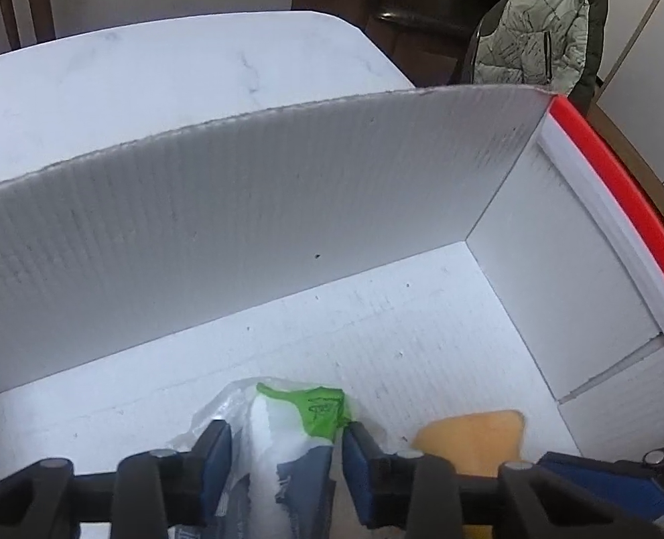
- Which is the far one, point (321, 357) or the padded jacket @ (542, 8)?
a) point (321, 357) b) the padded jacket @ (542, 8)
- b) the padded jacket @ (542, 8)
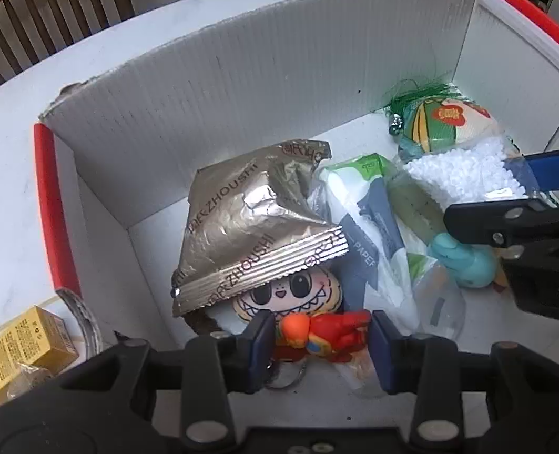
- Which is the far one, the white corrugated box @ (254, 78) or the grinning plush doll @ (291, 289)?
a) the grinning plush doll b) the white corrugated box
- b) the white corrugated box
